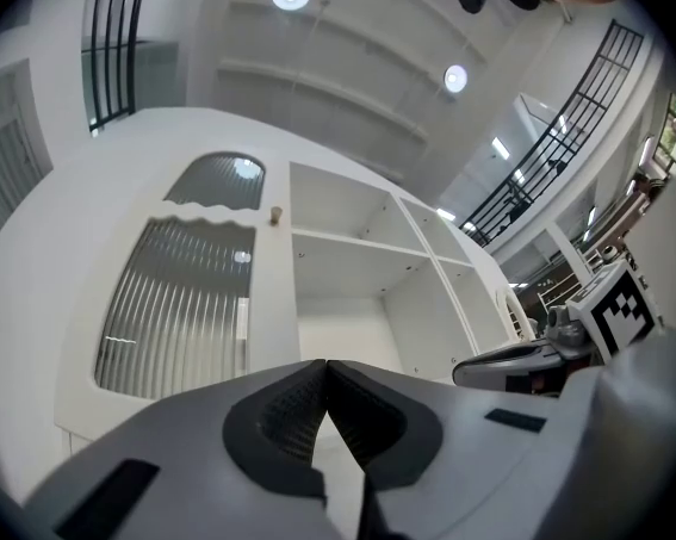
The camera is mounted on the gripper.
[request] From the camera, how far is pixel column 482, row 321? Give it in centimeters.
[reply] Roughly 54.7cm
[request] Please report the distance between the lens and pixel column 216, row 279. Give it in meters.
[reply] Roughly 0.200m
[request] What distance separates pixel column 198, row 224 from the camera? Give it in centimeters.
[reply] Roughly 22.9cm
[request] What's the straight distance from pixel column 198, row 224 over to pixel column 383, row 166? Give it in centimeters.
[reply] Roughly 531.1cm
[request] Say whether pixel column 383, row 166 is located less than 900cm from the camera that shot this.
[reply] Yes
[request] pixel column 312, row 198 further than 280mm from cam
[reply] Yes
